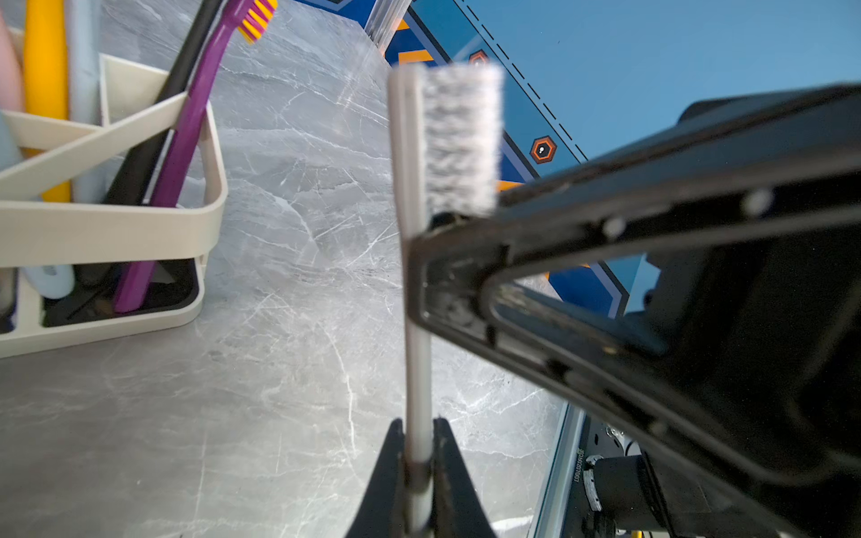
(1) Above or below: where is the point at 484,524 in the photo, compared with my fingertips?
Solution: Below.
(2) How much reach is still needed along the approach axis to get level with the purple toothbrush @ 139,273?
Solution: 8.4 cm.
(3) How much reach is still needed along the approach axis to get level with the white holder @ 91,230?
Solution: 3.9 cm.
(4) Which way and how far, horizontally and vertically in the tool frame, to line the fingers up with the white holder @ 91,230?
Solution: 11.9 cm left, 4.9 cm up.
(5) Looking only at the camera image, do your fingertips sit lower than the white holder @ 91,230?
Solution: Yes.
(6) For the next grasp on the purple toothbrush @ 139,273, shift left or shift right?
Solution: Left.
